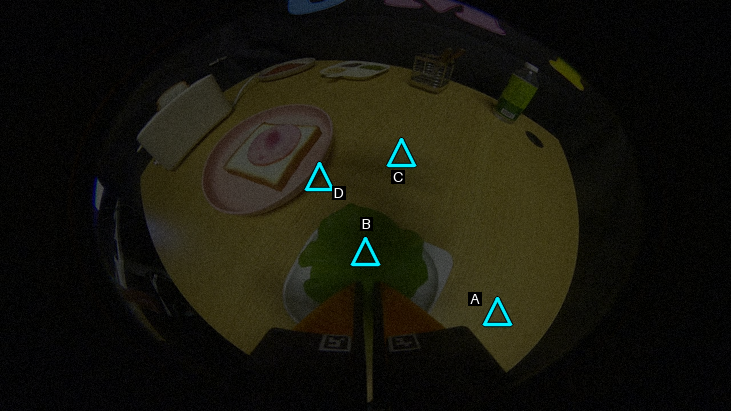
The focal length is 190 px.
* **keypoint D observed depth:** 8.7 inches
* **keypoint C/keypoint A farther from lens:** keypoint C
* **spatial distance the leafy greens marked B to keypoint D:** 4.9 inches
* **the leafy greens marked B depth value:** 6.2 inches
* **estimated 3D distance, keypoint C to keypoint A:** 10.3 inches
